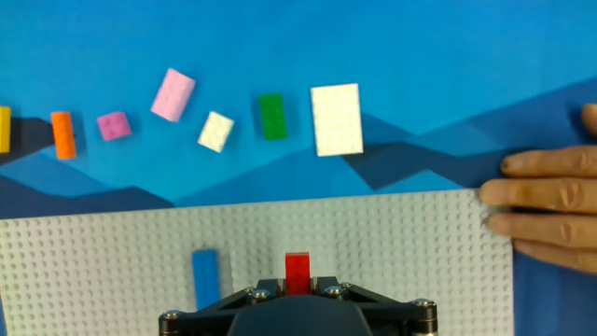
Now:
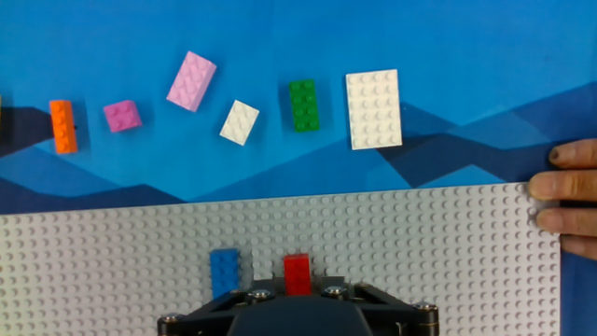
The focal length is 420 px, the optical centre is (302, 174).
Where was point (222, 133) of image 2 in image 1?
[200, 141]
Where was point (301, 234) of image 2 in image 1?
[273, 236]
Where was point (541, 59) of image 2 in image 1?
[493, 73]
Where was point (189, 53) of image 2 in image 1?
[170, 70]
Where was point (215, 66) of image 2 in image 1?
[193, 82]
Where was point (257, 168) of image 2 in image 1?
[233, 172]
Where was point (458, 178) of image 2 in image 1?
[415, 183]
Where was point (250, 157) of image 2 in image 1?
[225, 162]
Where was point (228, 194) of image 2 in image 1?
[206, 195]
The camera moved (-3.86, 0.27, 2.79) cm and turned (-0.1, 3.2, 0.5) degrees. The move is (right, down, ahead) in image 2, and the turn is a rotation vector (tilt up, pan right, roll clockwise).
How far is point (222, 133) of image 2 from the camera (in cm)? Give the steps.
In image 1: (200, 141)
Lens distortion: small
With the camera's turn undone = (200, 141) rotated by (0.1, -3.2, -0.5) degrees = (174, 141)
Shift in x = 174 - 222 = -48 px
Pixels from centre = 174 - 302 = -128 px
Depth = (focal length * move right - pixels from centre * move ahead) / shift = (420 * (-3.86) - (-128) * 2.79) / (-48) = (-1621.2 - (-357.12)) / (-48) = -1264.08 / (-48) = 26.3 cm
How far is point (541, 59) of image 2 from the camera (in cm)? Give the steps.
In image 1: (493, 73)
Lens distortion: small
With the camera's turn undone = (493, 73) rotated by (0.1, -3.2, -0.5) degrees = (465, 73)
Shift in x = 465 - 541 = -76 px
Pixels from centre = 465 - 302 = 163 px
Depth = (focal length * move right - pixels from centre * move ahead) / shift = (420 * (-3.86) - 163 * 2.79) / (-76) = (-1621.2 - 454.77) / (-76) = -2075.97 / (-76) = 27.3 cm
